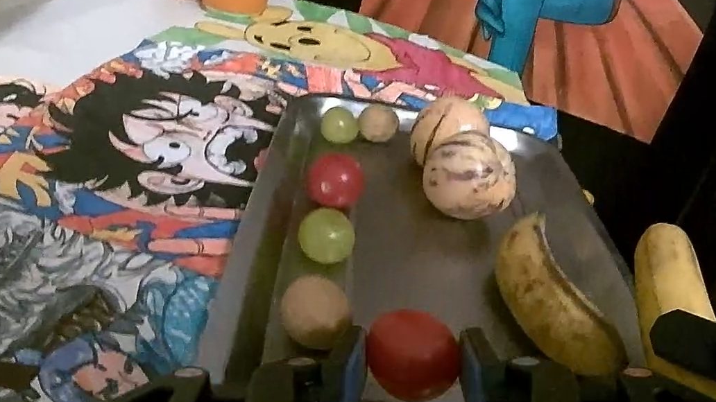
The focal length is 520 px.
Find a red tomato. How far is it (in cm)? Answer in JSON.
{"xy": [334, 179], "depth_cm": 26.3}
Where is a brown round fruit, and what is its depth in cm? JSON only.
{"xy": [315, 312], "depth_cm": 18.3}
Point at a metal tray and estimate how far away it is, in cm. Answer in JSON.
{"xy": [407, 261], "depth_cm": 25.7}
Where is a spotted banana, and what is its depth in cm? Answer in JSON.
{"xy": [553, 297], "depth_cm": 21.4}
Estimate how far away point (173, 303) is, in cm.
18.4
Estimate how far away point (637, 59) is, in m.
0.833
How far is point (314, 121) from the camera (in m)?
0.349
